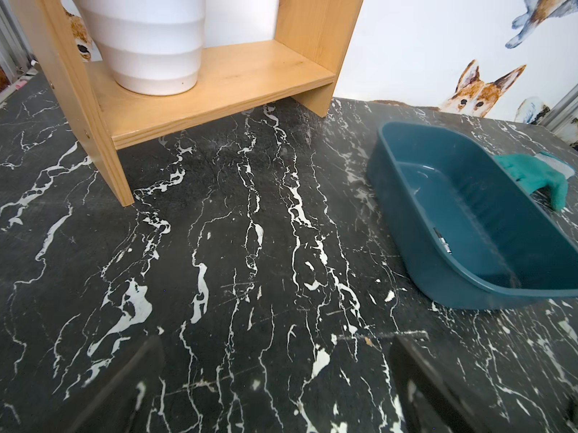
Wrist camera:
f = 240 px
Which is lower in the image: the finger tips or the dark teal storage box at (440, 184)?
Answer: the finger tips
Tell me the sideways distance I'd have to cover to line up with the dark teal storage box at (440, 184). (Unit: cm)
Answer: 25.5 cm to the right
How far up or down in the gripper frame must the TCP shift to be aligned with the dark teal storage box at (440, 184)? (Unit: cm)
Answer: 4.8 cm down
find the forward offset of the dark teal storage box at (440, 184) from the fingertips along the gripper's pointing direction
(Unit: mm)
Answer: 293 mm
